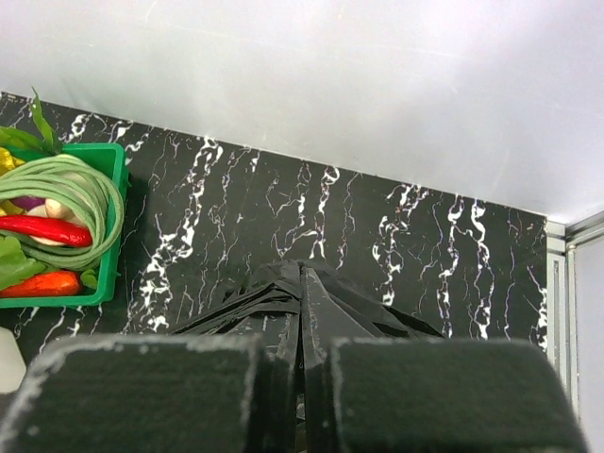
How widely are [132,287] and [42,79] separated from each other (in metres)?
0.376

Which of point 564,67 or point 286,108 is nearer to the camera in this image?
point 564,67

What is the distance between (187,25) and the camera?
429 mm

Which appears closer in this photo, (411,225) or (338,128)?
(338,128)

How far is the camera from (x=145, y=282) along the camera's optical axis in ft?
1.830

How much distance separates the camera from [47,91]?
24.76 inches

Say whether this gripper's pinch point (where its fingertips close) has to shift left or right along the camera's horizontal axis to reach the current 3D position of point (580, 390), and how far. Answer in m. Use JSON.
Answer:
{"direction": "right", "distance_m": 0.025}

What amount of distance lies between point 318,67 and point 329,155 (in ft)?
0.618

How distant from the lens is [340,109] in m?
0.509

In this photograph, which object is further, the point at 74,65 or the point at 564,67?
the point at 74,65

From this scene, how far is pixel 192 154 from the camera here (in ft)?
2.089

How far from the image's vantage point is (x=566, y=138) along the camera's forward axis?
458 mm

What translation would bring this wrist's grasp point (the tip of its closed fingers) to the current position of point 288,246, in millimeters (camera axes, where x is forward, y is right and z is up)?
(439, -26, -6)

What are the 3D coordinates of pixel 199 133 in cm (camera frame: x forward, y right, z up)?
(64.4, -18.5, 16.9)

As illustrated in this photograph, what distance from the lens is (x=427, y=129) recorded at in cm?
50.6

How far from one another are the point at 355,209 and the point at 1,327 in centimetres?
55.5

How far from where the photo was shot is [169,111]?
1.979 feet

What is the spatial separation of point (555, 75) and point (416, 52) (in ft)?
0.475

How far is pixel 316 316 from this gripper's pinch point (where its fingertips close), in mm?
58

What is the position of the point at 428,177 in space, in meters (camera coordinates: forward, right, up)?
(0.614, 0.205, 0.088)

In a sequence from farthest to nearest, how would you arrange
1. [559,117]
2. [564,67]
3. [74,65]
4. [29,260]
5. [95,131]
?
[95,131] > [74,65] > [29,260] > [559,117] > [564,67]

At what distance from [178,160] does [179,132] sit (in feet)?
0.190

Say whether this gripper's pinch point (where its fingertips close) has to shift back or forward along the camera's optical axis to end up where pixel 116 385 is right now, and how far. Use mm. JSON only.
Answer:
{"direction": "back", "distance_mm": 117}

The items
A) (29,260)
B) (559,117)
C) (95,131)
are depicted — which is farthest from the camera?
(95,131)

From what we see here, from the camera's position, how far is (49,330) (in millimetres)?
527

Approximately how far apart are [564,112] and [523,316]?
30.9 cm

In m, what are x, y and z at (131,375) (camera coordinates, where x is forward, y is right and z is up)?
(0.032, -0.015, -0.013)
